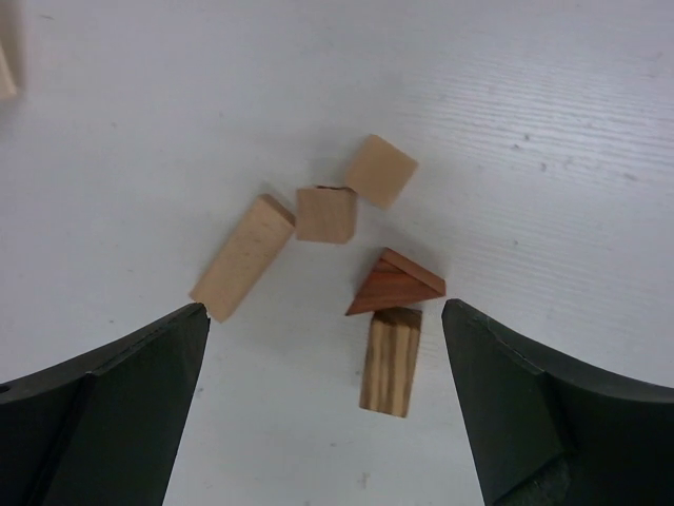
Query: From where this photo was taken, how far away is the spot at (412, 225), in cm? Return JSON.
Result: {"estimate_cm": 25.0}
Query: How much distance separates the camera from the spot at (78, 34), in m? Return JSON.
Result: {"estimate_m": 0.270}
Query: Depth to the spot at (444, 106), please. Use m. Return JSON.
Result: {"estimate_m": 0.230}
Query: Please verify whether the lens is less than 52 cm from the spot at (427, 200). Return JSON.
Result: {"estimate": true}
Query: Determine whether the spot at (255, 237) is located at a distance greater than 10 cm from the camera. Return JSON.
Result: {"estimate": true}
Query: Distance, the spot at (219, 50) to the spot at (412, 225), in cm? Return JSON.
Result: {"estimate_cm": 15.8}
